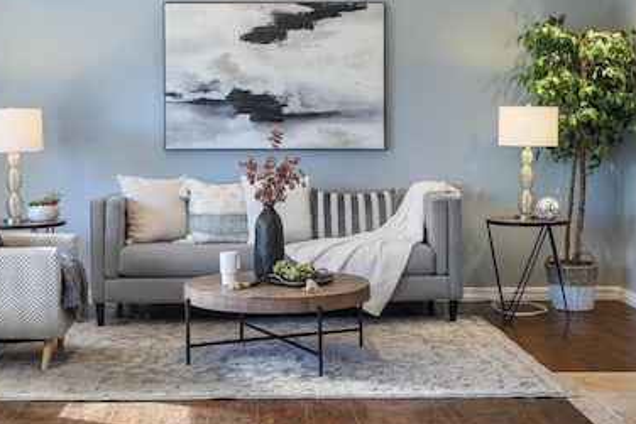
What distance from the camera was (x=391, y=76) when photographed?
6.59 metres

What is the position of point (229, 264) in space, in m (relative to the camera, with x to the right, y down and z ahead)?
(-0.44, 0.26, 4.61)

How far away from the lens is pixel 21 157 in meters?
6.50

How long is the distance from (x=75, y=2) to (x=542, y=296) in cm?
390

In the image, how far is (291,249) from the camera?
5855 mm

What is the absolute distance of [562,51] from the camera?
616cm

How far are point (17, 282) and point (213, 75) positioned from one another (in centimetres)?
253

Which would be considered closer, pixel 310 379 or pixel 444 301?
pixel 310 379

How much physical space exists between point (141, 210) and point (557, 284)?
2.76m

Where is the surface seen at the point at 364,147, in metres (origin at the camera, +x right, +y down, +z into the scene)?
(0.33, -0.45, 6.56)

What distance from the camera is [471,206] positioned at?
671 cm

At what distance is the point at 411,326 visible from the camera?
563 cm

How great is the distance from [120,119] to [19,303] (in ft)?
7.78

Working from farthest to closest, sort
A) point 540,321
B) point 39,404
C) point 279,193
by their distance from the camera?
1. point 540,321
2. point 279,193
3. point 39,404

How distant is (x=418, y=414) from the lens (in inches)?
155

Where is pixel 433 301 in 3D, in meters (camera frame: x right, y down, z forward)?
(0.75, 0.58, 6.18)

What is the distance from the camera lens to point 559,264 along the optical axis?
611 cm

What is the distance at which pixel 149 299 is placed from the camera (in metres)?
5.67

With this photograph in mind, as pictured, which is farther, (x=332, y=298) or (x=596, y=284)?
(x=596, y=284)

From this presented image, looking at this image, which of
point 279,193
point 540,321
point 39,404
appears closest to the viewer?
point 39,404

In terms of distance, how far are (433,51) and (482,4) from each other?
484 mm

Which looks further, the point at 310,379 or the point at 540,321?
the point at 540,321

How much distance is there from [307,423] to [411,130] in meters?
3.24
